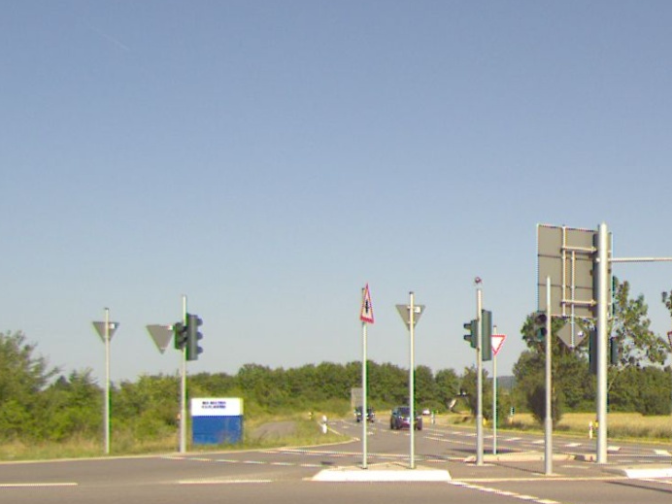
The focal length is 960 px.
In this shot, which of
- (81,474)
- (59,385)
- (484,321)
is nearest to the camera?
(81,474)

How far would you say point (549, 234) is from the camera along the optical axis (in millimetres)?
24738

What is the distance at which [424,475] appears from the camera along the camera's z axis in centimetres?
1664

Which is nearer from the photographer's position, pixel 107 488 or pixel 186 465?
pixel 107 488

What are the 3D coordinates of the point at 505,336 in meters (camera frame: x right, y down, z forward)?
(4.30, 2.02, 24.53)

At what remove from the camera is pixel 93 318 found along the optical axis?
23195mm

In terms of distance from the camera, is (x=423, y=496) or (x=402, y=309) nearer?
(x=423, y=496)

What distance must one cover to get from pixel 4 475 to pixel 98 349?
7.54 m

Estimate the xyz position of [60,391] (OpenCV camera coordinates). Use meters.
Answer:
(-11.19, 5.79, 43.84)

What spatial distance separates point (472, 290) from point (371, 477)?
734cm

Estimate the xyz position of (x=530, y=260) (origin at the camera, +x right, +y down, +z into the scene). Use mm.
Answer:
(4966, 143, 24575)

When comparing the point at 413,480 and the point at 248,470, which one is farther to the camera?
the point at 248,470

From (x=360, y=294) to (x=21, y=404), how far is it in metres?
25.5

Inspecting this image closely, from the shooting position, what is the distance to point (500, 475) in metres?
17.2

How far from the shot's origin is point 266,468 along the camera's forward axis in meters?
17.6

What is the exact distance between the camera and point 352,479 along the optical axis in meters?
15.7

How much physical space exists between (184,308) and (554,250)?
9.69 meters

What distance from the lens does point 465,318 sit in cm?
2209

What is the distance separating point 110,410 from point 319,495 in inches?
1397

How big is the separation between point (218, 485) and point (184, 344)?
12.1 m

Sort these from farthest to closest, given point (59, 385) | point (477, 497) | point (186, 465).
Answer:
point (59, 385), point (186, 465), point (477, 497)

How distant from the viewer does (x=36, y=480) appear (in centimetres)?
1469

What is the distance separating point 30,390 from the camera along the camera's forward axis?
40.3 m
